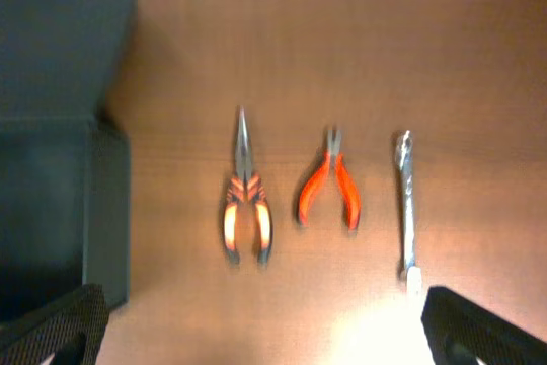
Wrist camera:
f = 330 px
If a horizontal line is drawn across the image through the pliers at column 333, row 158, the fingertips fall below it.
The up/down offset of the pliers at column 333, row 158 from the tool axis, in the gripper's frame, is 5.8 cm down.
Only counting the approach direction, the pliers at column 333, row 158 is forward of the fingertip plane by 27.2 cm.
